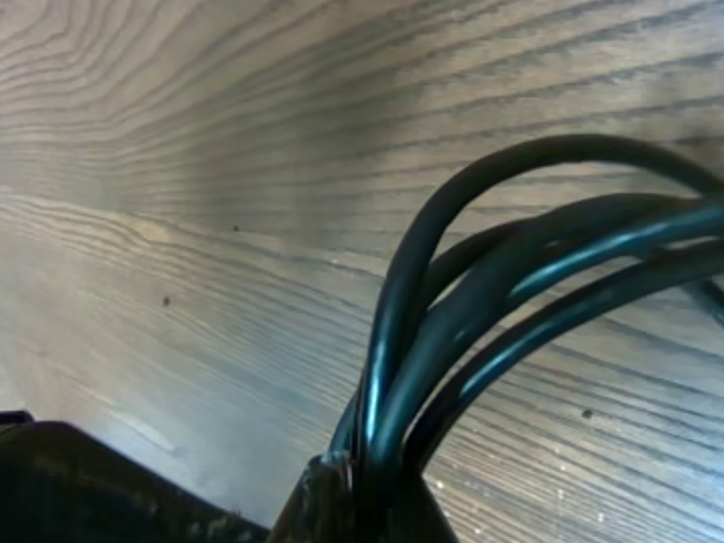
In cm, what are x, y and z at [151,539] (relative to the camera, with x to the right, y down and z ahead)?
(-3.8, 4.9, 12.3)

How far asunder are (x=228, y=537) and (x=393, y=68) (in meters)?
0.126

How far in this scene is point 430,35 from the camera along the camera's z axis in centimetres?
16.9

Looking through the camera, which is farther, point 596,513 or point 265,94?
point 265,94

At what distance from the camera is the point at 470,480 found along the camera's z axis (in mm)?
222

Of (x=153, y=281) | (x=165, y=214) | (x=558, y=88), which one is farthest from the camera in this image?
(x=153, y=281)

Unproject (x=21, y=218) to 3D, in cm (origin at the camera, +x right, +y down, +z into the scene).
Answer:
(-26.3, -4.1, 51.4)

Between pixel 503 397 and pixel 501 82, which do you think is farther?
pixel 503 397

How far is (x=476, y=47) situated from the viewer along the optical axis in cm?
15.9

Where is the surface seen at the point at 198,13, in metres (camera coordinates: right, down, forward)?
(-0.060, -0.096, 0.243)

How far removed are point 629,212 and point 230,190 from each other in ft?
0.666

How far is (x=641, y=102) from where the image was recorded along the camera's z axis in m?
0.135

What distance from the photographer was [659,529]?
171 millimetres

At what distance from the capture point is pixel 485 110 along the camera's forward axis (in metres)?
0.165

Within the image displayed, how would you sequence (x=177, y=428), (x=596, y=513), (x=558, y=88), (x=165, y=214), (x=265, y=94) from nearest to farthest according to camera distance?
(x=558, y=88) → (x=596, y=513) → (x=265, y=94) → (x=165, y=214) → (x=177, y=428)

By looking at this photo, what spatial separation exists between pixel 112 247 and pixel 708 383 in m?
0.334

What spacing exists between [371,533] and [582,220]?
4.9 centimetres

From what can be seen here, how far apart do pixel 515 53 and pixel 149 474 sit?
121mm

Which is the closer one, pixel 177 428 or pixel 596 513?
pixel 596 513

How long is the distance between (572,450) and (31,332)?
1.885 ft

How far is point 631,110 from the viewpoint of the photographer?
0.137 m

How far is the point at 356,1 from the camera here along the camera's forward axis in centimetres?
18.3

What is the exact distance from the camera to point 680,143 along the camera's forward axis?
13.2 centimetres
